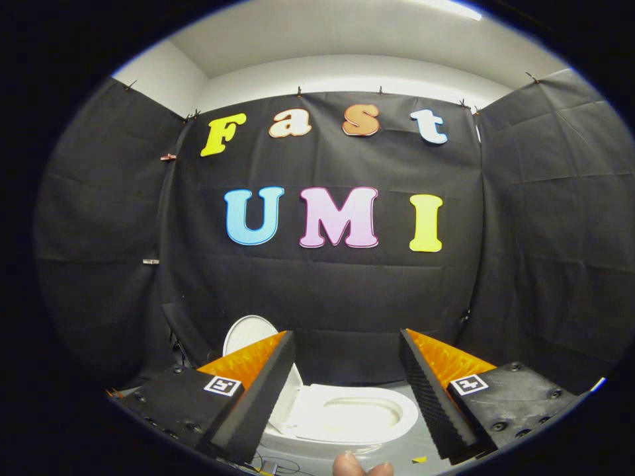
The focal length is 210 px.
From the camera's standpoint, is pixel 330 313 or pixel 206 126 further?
pixel 206 126

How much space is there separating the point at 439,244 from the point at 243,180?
1.094 m

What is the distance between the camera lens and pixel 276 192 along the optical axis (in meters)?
1.055

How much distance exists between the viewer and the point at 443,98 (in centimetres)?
90.4

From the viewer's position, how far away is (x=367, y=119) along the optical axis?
3.270ft

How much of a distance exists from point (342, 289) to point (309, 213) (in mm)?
446

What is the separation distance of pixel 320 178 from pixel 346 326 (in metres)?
0.858

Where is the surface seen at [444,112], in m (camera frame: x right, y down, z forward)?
(0.729, -0.898, 0.897)

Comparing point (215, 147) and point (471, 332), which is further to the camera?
point (215, 147)

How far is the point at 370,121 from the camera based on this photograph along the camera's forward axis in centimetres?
99.3

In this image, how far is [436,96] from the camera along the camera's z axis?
0.916 meters

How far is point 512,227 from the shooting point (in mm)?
658

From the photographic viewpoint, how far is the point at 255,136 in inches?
43.12

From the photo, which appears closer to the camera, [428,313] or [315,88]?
[428,313]

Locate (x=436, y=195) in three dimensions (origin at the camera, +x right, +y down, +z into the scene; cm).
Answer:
(58.1, -24.9, 91.5)

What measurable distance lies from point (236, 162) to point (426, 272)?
123.1 centimetres

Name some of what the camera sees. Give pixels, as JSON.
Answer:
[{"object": "floor", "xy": [415, 447]}, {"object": "small white toilet", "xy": [344, 415]}]

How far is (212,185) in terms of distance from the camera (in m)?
1.114
